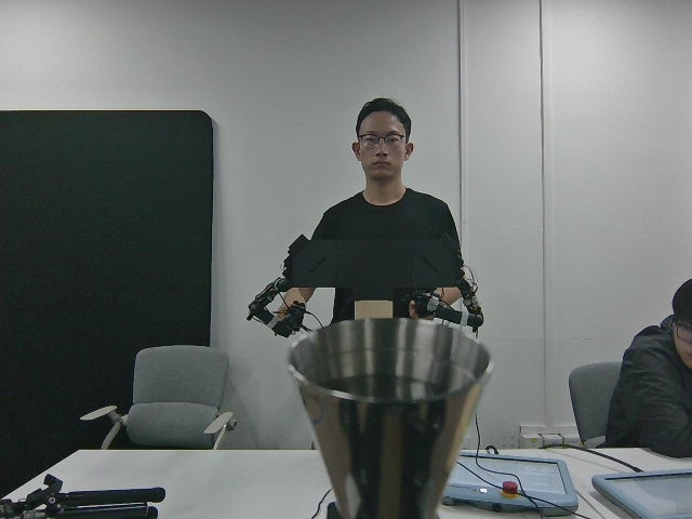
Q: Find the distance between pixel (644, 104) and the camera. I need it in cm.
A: Maybe 259.5 centimetres.
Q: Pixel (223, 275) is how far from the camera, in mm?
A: That's 2550 millimetres.
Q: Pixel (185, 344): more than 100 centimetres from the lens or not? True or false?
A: true
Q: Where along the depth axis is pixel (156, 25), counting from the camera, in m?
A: 2.548 metres, roughly.
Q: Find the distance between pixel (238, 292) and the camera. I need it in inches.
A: Roughly 100.5 inches from the viewpoint.
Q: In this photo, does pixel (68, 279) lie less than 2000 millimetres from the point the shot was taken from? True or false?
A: false
